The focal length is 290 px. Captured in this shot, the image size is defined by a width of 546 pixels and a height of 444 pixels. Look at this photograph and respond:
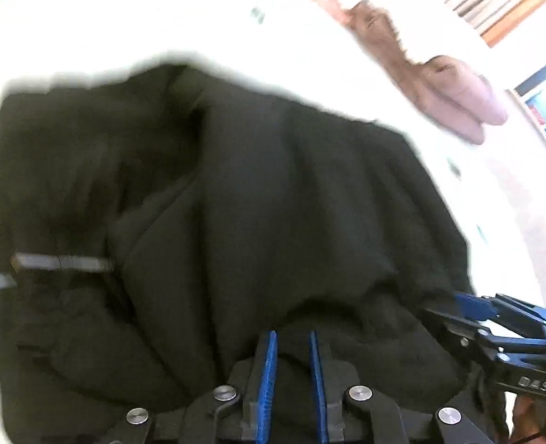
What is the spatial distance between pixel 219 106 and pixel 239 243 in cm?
9.3

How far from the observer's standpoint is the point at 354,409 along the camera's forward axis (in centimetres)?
6.2

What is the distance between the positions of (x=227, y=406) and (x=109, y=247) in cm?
11.1

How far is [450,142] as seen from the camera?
2.588 feet

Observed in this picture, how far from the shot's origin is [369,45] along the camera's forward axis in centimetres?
88.4

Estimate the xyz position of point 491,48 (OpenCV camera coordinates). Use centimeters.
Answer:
(149.0, -132.9, 133.3)

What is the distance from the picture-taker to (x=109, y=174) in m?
0.156

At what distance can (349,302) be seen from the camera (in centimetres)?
14.5

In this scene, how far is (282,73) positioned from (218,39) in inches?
4.93

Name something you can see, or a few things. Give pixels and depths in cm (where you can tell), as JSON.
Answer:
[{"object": "pink blanket", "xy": [442, 82], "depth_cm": 68.8}, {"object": "white bed sheet", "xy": [162, 22]}, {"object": "large black jacket", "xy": [227, 204], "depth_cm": 14.6}]

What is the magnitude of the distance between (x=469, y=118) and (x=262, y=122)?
1025 mm

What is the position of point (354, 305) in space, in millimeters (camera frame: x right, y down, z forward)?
(44, 44, 145)

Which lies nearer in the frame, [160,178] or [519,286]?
[160,178]

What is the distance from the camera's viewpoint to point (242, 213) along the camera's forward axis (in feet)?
0.485

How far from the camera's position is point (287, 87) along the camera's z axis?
413 millimetres

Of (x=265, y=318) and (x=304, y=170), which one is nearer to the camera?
(x=265, y=318)

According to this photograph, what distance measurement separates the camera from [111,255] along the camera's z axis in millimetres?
134

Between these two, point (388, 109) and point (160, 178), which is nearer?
point (160, 178)
